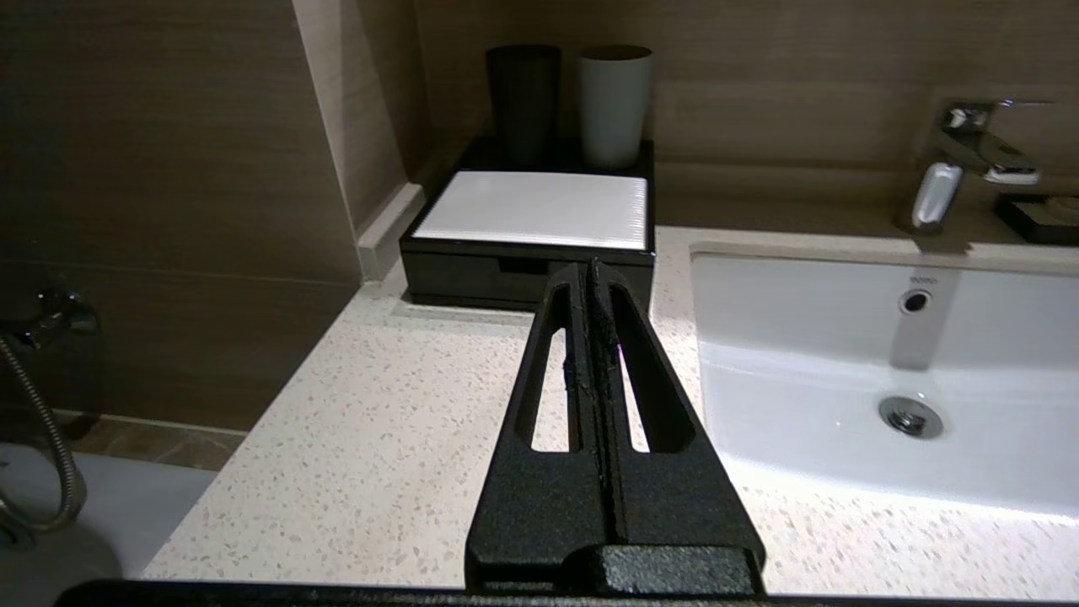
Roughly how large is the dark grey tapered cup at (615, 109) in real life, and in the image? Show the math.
True size ≈ 12.2 cm
Edge pixels: (615, 45), (615, 169)
Size in the image = 169 - 45 = 124 px
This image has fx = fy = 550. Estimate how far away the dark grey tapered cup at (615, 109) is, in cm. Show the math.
Depth = focal length * true size / size in the image = 550 * 12.2 / 124 = 54.1 cm
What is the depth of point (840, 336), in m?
0.61
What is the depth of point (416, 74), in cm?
61.9
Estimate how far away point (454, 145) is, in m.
0.69
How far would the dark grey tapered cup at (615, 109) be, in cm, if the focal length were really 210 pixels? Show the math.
Depth = focal length * true size / size in the image = 210 * 12.2 / 124 = 20.7 cm
